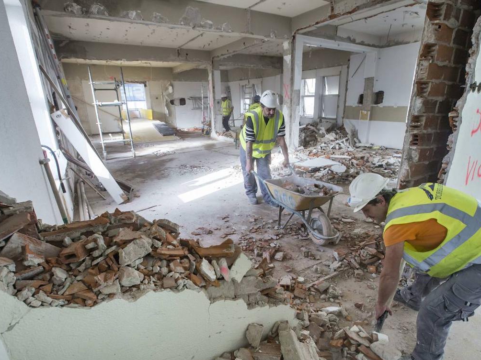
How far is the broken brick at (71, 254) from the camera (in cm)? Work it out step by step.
Edges: (58, 257), (87, 250)
Real span ≈ 14.9 cm
Span in pixels = sqrt((87 - 58)^2 + (257 - 250)^2) = 30 px
Focal length ≈ 260 px
Depth = focal length * real span / span in pixels = 260 * 14.9 / 30 = 129.1 cm
